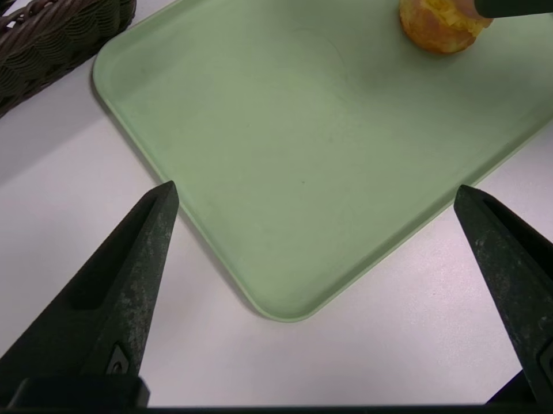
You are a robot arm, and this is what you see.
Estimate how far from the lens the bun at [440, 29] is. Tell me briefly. 0.290 m.
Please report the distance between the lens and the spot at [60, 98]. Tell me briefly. Looks like 0.308 m.
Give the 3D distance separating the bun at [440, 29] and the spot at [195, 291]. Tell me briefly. About 0.283 m, straight-line.
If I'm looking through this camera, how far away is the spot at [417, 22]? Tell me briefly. 0.297 m or so.
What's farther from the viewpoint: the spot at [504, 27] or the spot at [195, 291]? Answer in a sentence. The spot at [504, 27] is farther.
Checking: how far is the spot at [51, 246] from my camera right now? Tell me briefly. 0.289 m from the camera.
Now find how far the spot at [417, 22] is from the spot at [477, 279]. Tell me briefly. Roughly 0.216 m.
